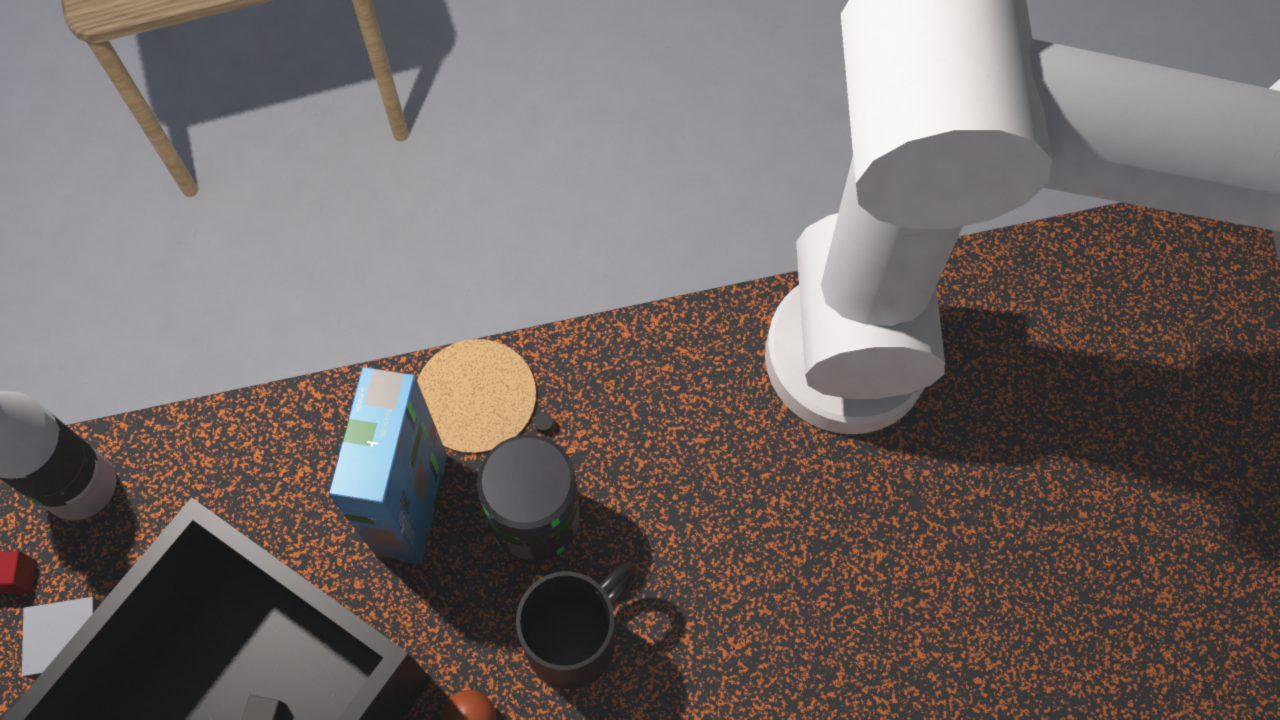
estimated depth of the mug at <571, 625> (millimeters): 978
closest to lens, the box at <390, 466> or point <269, 643>: box at <390, 466>
Euclidean distance the cap at <543, 423> to the can at <530, 497> (millimeters): 136
viewer distance to point <1040, 20> (millimeters): 2332
the can at <530, 497> z-depth (millimeters): 909
point <504, 367> z distance from camera (millimeters): 1064
distance from camera to the cap at <543, 423> (millimeters): 1037
line length point <504, 367> to point <269, 643> (millimeters): 296
